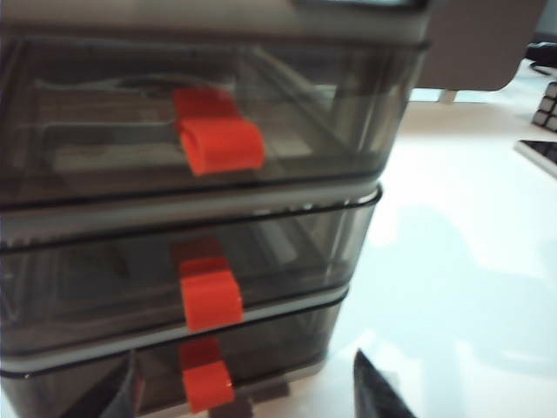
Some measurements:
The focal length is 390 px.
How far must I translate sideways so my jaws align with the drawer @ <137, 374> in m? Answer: left 0.026
